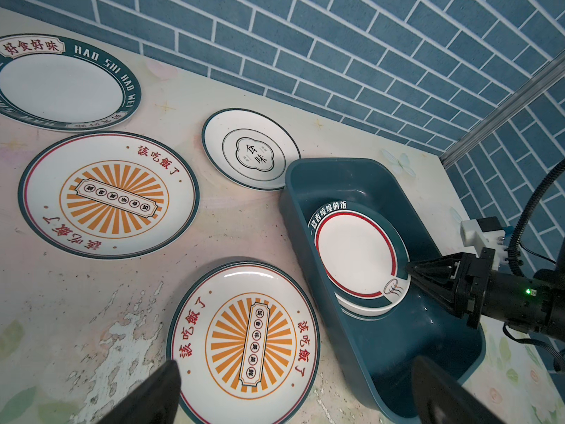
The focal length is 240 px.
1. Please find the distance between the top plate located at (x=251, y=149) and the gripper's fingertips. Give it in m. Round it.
approximately 0.40 meters
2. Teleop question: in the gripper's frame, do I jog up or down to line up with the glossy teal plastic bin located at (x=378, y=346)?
down
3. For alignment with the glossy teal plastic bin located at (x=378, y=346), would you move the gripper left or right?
right
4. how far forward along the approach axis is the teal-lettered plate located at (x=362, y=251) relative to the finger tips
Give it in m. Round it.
approximately 0.27 meters
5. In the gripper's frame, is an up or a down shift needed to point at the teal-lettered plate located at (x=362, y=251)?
down
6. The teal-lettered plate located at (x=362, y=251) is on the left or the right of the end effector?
right
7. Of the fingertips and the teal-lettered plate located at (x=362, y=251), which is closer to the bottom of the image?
the fingertips
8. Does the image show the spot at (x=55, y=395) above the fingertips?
no
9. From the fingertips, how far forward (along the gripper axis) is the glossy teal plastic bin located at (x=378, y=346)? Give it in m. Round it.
approximately 0.19 meters
